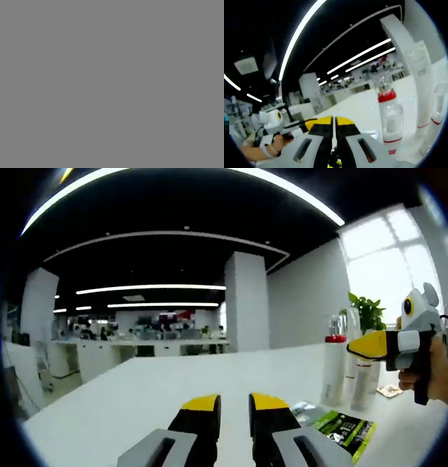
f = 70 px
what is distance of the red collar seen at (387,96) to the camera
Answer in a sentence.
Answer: In camera coordinates, the red collar seen at (387,96) has a depth of 97 millimeters.
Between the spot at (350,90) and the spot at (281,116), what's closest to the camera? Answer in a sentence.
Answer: Between the spot at (281,116) and the spot at (350,90), the nearer to the camera turns out to be the spot at (281,116).
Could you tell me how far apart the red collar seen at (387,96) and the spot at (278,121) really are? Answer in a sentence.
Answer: The vector from the red collar seen at (387,96) to the spot at (278,121) has a length of 268 millimeters.
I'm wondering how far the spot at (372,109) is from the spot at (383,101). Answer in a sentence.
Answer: The real-world distance between the spot at (383,101) and the spot at (372,109) is approximately 275 millimeters.
